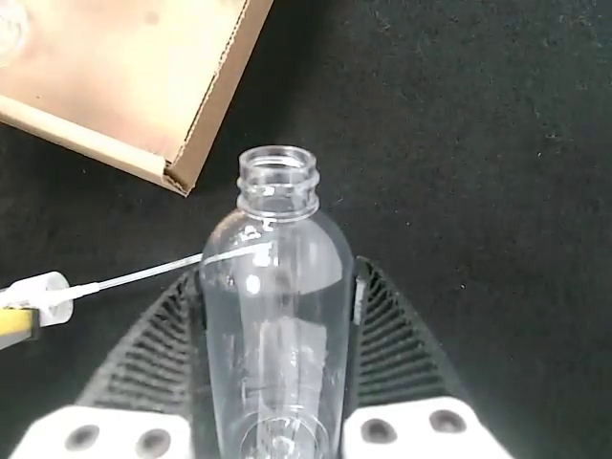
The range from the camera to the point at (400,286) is twenty-one centimetres.
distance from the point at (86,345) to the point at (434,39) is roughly twenty-two centimetres
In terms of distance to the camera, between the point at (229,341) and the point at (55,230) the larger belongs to the point at (55,230).
